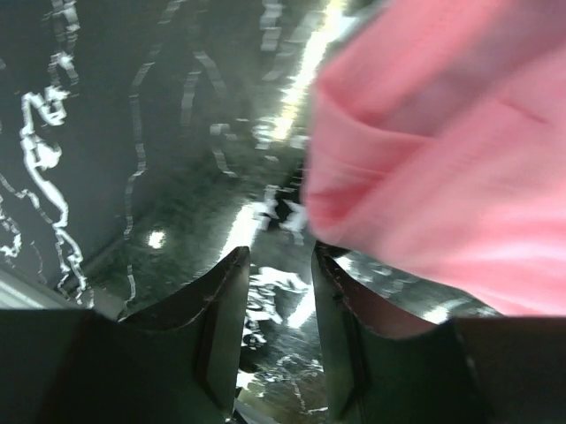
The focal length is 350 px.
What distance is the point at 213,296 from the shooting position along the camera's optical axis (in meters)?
0.091

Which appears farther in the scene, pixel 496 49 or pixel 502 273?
pixel 502 273

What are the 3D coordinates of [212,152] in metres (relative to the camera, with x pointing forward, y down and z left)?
(0.140, -0.026, 0.029)

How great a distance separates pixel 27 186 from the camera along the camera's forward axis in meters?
0.198

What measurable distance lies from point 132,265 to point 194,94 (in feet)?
0.406

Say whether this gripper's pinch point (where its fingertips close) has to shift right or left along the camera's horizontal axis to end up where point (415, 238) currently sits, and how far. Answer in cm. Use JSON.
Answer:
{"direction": "right", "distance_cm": 4.6}

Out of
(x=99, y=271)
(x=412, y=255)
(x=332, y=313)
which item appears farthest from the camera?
(x=99, y=271)

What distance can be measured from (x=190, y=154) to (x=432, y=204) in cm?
9.6

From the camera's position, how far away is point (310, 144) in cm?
12.1

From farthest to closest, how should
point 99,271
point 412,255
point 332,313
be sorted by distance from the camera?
1. point 99,271
2. point 412,255
3. point 332,313

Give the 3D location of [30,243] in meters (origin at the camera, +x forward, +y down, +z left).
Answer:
(0.236, 0.019, 0.176)

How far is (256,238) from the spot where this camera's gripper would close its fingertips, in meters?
0.017

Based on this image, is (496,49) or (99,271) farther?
(99,271)

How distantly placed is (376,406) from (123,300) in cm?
21.7

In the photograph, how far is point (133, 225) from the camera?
0.606 feet

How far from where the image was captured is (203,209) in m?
0.160

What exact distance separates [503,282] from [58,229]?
237mm

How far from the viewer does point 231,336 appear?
112 millimetres

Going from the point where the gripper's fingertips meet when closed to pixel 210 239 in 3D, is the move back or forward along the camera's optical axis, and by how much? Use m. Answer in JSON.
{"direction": "forward", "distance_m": 0.020}

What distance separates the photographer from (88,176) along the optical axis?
0.573 ft

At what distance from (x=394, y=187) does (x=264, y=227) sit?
6.3 centimetres

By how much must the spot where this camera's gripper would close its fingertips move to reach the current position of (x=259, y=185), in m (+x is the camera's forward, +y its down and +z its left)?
(-0.008, -0.032, 0.008)

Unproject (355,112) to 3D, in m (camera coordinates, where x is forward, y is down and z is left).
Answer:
(0.106, -0.032, -0.022)

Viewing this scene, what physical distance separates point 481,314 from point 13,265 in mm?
317

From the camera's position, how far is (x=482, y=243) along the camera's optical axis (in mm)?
111

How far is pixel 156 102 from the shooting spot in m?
0.136
